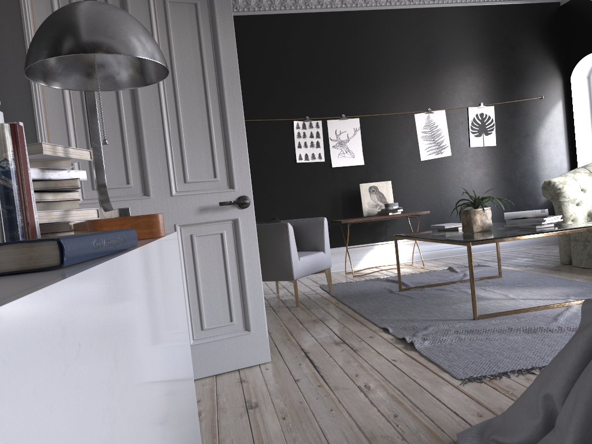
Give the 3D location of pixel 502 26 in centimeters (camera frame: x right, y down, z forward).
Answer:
(297, -296, 738)

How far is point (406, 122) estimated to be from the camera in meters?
7.17

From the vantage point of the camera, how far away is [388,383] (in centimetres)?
256

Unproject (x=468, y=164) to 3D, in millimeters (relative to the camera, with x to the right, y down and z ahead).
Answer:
(2473, -971, 7346)

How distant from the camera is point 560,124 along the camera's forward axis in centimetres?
758

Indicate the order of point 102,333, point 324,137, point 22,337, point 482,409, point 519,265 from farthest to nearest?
point 324,137
point 519,265
point 482,409
point 102,333
point 22,337

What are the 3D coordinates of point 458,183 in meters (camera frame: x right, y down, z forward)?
(2.32, -0.70, 7.33)

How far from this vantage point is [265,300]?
5365 millimetres

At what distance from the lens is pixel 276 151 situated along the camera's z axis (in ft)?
22.6

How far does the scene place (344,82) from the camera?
7006 mm

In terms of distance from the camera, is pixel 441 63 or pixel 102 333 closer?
pixel 102 333

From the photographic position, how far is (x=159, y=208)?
285 centimetres

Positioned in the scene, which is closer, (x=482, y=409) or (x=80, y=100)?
(x=482, y=409)

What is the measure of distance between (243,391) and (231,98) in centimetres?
166

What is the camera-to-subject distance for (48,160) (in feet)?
4.57

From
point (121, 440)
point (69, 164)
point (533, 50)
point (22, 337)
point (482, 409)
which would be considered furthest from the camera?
point (533, 50)

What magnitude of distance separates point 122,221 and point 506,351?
2.40 m

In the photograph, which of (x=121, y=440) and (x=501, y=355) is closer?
(x=121, y=440)

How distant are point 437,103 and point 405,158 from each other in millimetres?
905

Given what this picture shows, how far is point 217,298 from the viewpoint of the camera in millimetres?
3010

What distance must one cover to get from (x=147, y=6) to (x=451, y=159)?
17.8ft

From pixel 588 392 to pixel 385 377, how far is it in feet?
4.27

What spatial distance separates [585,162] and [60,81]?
313 inches
